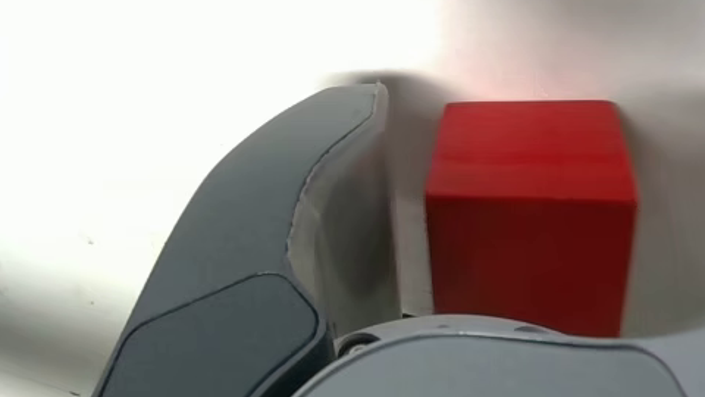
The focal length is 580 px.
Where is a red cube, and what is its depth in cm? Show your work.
Pixel: (529, 180)
Endpoints: (428, 219), (635, 219)
Span in the image = 635 - 428 = 207 px
Actual span ≈ 3.8 cm
Depth = focal length · actual span / span in the image = 580 · 3.8 / 207 = 10.6 cm
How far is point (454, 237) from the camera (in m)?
0.115
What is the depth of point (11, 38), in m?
0.162
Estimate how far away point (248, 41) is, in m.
0.147
